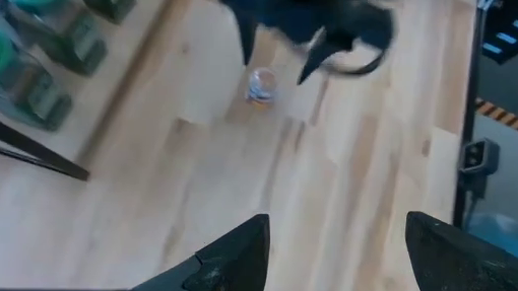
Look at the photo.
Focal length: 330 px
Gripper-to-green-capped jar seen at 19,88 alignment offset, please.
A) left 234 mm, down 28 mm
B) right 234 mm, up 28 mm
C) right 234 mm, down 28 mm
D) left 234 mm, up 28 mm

D

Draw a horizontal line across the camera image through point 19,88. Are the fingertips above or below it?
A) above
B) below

B

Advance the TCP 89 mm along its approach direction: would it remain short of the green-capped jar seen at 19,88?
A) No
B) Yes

B

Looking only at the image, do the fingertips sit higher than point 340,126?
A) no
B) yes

A

